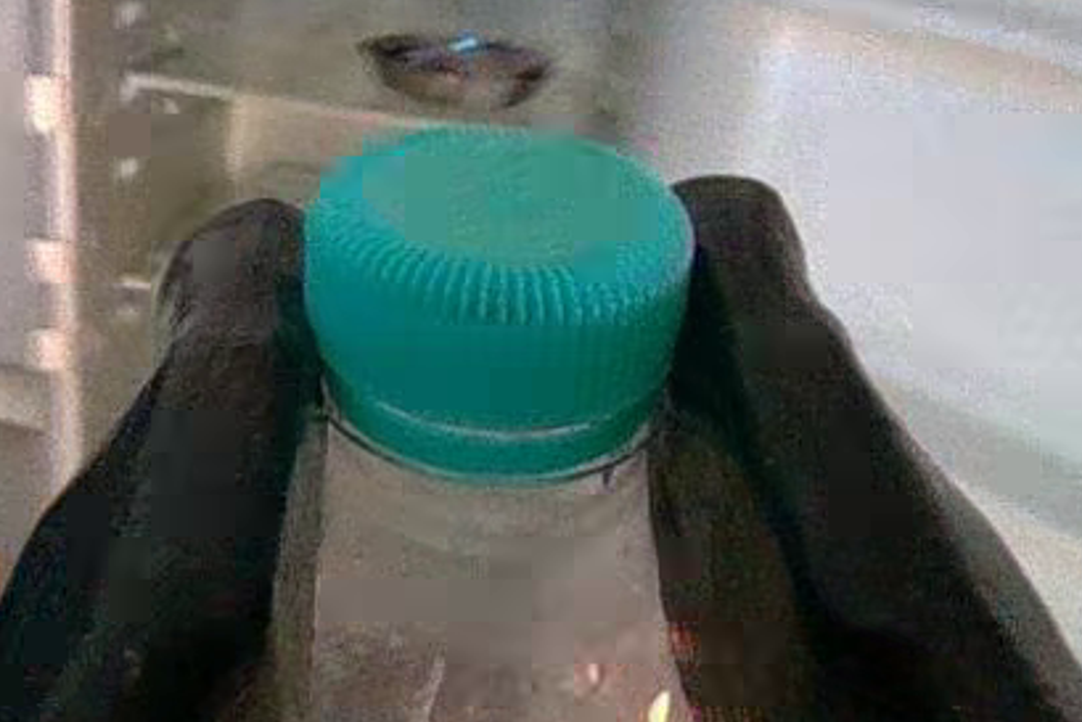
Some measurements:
Q: Tell me if the ribbed teal cap would slide into a 10 millimetres opening without touching the sides.
A: No
Q: How far is the ribbed teal cap from me, looking through this camera? Reply in plain English.
A: The ribbed teal cap lies at roughly 72 millimetres from the camera.
